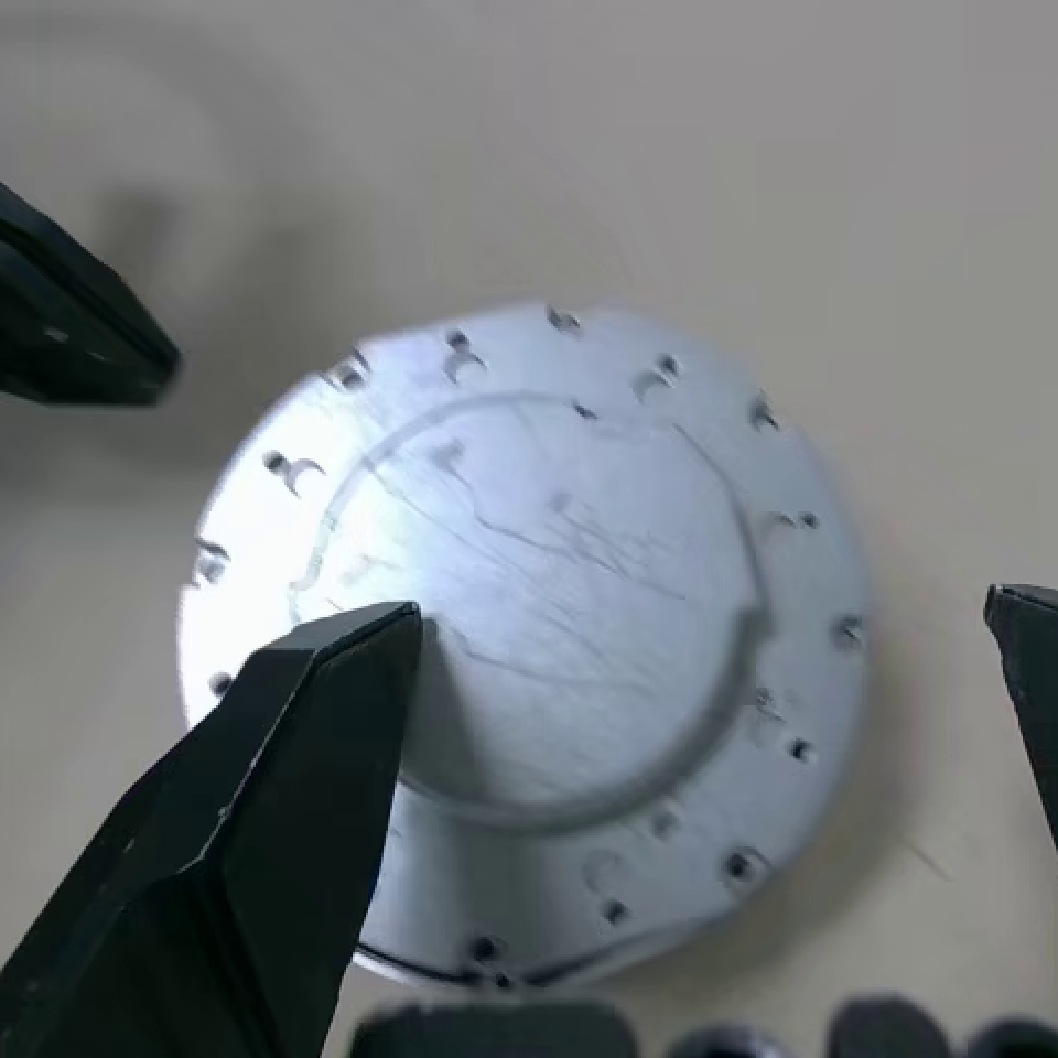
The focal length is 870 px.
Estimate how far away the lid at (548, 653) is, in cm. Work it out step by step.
Real size ~ 8.5 cm
Endpoints: (341, 363), (733, 912)
Size in pixels = sqrt((733 - 341)**2 + (912 - 363)**2) = 675 px
Depth = focal length * real size / size in pixels = 870 * 8.5 / 675 = 11.0 cm
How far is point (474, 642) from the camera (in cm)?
10.4
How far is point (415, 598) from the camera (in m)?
0.11
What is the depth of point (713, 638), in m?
0.10
